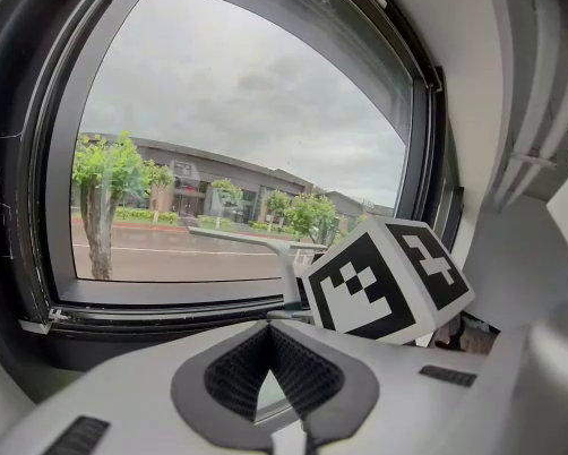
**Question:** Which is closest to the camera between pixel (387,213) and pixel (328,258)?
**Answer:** pixel (328,258)

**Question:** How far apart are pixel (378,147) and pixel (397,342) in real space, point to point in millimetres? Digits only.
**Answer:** 574

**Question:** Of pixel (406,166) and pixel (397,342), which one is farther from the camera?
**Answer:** pixel (406,166)

